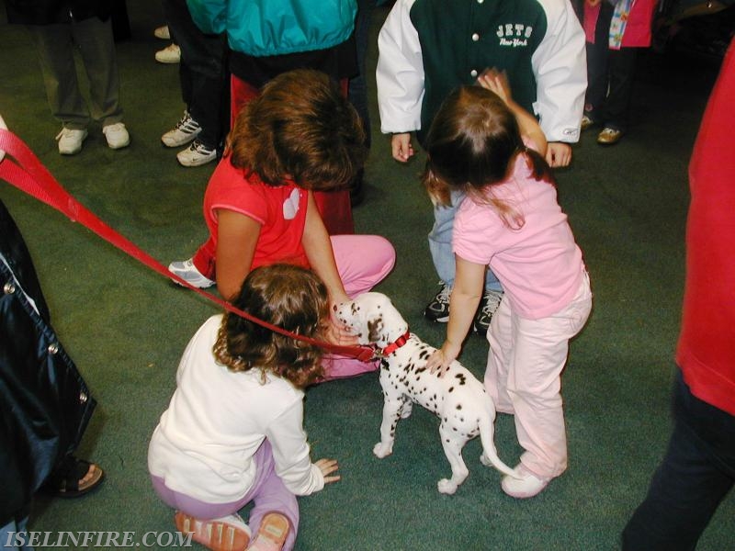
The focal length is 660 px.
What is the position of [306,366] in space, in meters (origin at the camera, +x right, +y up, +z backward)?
(-0.14, -0.21, -1.54)

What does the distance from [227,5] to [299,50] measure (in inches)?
10.5

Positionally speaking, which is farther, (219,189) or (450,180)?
(219,189)

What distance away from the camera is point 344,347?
5.61 feet

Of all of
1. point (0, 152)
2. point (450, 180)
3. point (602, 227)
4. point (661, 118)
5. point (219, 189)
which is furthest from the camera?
point (661, 118)

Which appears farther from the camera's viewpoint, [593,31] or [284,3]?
[593,31]

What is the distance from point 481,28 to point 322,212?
0.93 m

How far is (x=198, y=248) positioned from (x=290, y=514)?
1.42m

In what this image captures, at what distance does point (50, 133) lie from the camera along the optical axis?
12.2ft

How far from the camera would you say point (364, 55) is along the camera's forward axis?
9.22ft

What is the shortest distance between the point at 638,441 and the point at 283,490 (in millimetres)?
1079

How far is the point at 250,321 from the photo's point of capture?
147 centimetres

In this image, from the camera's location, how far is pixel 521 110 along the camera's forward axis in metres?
1.81

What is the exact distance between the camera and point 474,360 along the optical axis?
230 centimetres

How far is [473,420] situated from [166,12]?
2.54 metres

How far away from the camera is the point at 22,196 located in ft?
10.4

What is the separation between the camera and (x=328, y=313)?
163cm

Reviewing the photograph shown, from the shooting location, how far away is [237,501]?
1670 millimetres

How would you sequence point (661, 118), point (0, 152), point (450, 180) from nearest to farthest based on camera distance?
point (0, 152), point (450, 180), point (661, 118)

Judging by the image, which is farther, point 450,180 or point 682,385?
point 450,180

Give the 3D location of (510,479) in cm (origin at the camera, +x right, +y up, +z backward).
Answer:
(40, -57, -185)

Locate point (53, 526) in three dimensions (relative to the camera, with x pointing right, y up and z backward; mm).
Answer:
(-845, -676, -1790)

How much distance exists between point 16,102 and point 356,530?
11.6 ft
